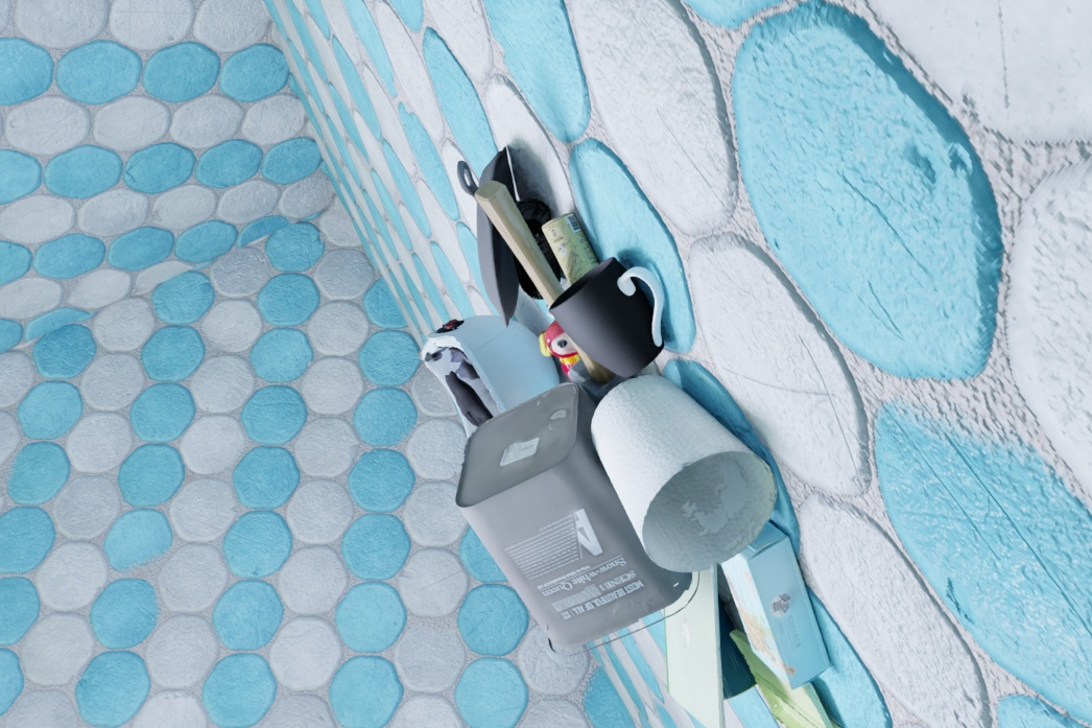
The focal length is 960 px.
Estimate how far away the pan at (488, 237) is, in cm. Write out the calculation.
Edges: (500, 150), (505, 323)
Physical size ≈ 19.3 cm
Size in the image = √((505 - 500)² + (323 - 150)²) = 173 px
Depth = focal length · physical size / size in the image = 960 · 19.3 / 173 = 107.1 cm
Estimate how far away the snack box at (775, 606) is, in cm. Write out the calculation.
Edges: (752, 543), (802, 685)
Physical size ≈ 14.9 cm
Size in the image = √((802 - 752)² + (685 - 543)²) = 151 px
Depth = focal length · physical size / size in the image = 960 · 14.9 / 151 = 94.7 cm
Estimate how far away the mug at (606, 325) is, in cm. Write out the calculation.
Edges: (579, 278), (656, 358)
Physical size ≈ 10.7 cm
Size in the image = √((656 - 579)² + (358 - 278)²) = 111 px
Depth = focal length · physical size / size in the image = 960 · 10.7 / 111 = 92.5 cm
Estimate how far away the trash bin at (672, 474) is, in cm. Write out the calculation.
Edges: (639, 376), (730, 558)
Physical size ≈ 19.4 cm
Size in the image = √((730 - 639)² + (558 - 376)²) = 203 px
Depth = focal length · physical size / size in the image = 960 · 19.4 / 203 = 91.7 cm
